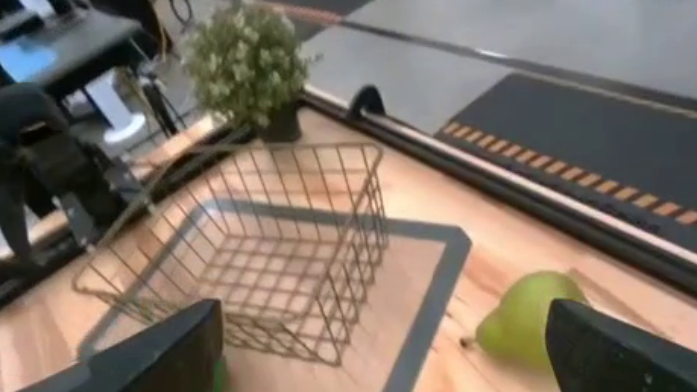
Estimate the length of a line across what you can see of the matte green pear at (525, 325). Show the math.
Real size ~ 8.0 cm
Edges: (506, 358), (558, 272)
Size in pixels = sqrt((558 - 506)**2 + (358 - 272)**2) = 100 px
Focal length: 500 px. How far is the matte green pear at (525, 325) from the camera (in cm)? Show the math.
Depth = focal length * real size / size in pixels = 500 * 8.0 / 100 = 40.0 cm
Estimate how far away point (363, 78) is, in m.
2.72
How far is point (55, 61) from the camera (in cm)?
100.6
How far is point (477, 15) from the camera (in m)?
2.78
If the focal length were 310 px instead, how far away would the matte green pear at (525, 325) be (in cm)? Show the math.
Depth = focal length * real size / size in pixels = 310 * 8.0 / 100 = 24.8 cm
